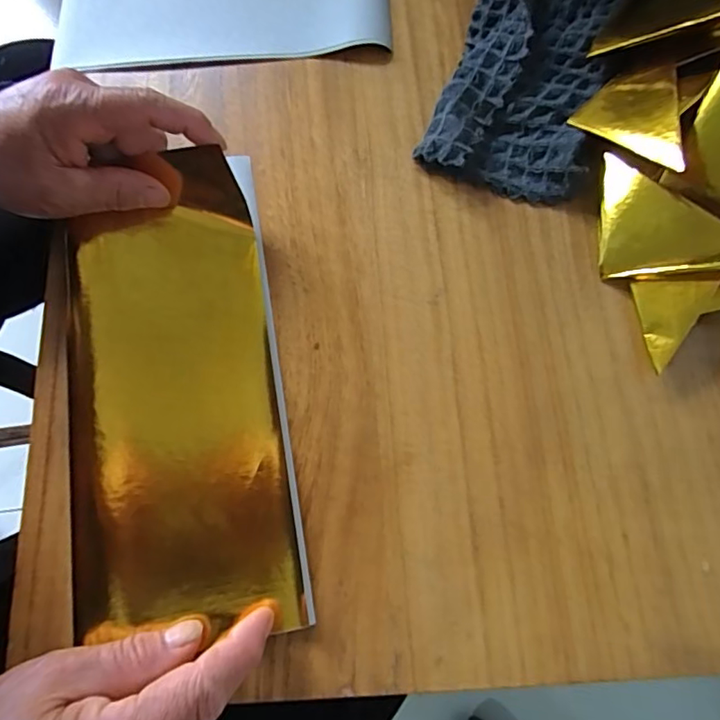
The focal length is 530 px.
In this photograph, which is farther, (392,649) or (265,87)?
(265,87)

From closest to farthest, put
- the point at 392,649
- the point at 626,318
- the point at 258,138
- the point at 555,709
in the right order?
the point at 392,649 → the point at 626,318 → the point at 258,138 → the point at 555,709

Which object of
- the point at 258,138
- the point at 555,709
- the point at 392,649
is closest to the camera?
the point at 392,649

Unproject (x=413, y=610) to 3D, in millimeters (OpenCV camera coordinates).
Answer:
(25, 113, 249)

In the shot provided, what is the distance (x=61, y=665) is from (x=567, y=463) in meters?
0.230

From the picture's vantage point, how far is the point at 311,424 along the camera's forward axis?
0.270m

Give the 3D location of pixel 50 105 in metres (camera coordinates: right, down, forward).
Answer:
(-0.141, -0.118, 0.236)

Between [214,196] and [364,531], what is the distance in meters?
0.189

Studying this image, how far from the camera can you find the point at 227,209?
28.2cm

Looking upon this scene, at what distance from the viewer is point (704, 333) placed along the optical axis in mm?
271

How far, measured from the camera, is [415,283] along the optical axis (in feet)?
0.928

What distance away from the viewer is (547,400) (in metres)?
0.268

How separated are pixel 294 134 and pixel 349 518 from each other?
0.220 m

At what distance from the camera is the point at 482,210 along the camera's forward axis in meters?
0.290

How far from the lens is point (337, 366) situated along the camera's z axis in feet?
0.905

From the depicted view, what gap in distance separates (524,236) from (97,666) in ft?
0.909

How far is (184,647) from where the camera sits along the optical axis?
0.741 ft

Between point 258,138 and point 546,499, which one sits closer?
point 546,499

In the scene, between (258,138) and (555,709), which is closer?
(258,138)

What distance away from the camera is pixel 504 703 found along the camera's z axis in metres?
0.654

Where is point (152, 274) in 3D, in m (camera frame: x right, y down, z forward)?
(-0.110, -0.047, 0.279)

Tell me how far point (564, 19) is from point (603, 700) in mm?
719

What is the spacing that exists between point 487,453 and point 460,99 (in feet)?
0.641
